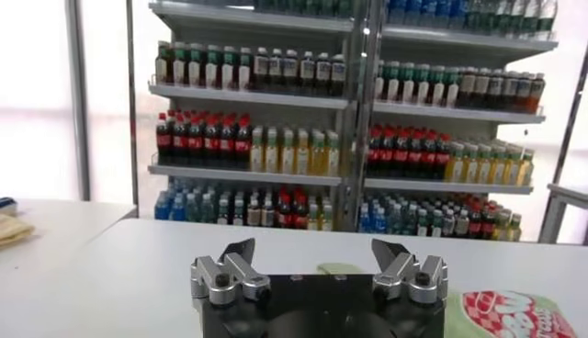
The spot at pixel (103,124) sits 1984 millimetres from the camera.
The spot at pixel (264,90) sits 1388 millimetres from the camera.
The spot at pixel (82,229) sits 550 millimetres from the camera.
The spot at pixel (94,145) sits 2010 millimetres from the camera.
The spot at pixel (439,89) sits 1414 millimetres from the camera.
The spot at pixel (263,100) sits 1341 millimetres from the camera.
